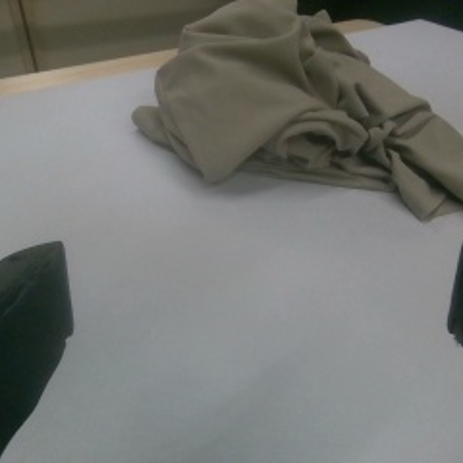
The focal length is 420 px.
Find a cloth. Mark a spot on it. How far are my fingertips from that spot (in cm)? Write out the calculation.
Where the fingertips would meet: at (253, 259), depth ≈ 11.4 cm
Cloth: at (282, 108), depth ≈ 25.6 cm
Ahead = object depth - fingertip depth = 25.6 - 11.4 = 14.2 cm
Right of the fingertips ≈ 3.0 cm
Down from the fingertips ≈ -8.3 cm
Straight-line distance = sqrt(ahead^2 + right^2 + down^2) = sqrt(14.2^2 + 3.0^2 + (-8.3)^2) = 16.7 cm
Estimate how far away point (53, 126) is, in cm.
33.0
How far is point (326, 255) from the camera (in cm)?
22.7
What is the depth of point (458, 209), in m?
0.262
